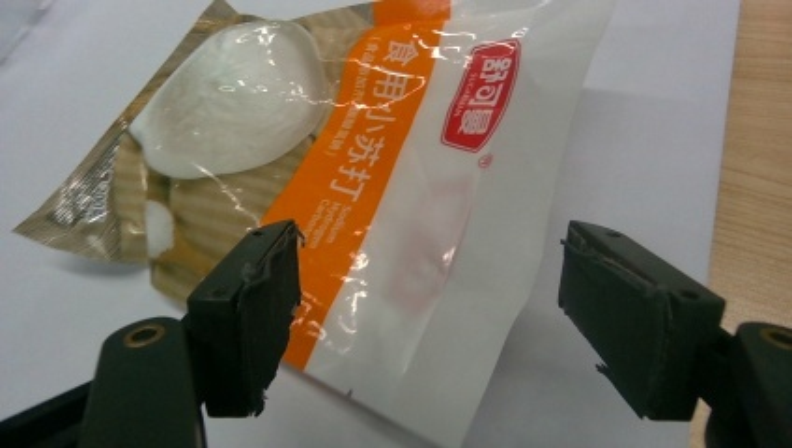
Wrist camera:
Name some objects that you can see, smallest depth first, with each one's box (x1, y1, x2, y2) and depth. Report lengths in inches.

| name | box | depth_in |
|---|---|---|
| baking soda packet | [15, 0, 613, 446] | 5.7 |
| white paper sheet | [0, 0, 740, 448] | 6.3 |

